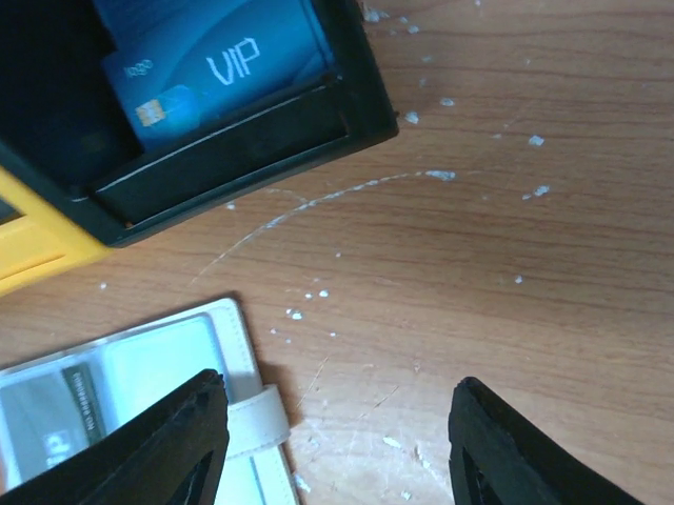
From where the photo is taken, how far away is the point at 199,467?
0.270ft

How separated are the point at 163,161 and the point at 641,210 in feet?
0.53

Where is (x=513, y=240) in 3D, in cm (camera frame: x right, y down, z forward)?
(6.3, -0.4, 14.7)

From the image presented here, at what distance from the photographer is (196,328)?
0.18m

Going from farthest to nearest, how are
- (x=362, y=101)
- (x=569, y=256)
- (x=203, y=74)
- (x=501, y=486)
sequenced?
(x=203, y=74)
(x=569, y=256)
(x=362, y=101)
(x=501, y=486)

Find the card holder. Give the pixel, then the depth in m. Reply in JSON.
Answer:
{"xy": [240, 363], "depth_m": 0.176}

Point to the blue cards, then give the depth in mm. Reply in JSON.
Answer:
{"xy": [222, 63], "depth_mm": 160}

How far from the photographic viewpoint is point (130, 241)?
158mm

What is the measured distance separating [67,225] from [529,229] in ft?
0.55

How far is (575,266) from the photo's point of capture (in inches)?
5.59

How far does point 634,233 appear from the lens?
13.7cm

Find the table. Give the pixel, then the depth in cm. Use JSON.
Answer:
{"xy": [548, 264], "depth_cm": 14.4}

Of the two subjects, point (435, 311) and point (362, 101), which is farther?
point (435, 311)

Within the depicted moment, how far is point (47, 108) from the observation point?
143 millimetres

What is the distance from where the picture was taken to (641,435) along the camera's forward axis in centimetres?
13.8

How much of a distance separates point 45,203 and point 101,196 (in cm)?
1.9

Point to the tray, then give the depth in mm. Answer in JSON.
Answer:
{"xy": [264, 138], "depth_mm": 133}

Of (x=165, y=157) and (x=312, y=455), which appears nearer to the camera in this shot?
(x=165, y=157)

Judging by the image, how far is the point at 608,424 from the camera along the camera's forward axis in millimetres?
141

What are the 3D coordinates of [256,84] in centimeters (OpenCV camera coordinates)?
(-3.1, -6.5, 16.1)

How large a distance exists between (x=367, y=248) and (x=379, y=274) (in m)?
0.01
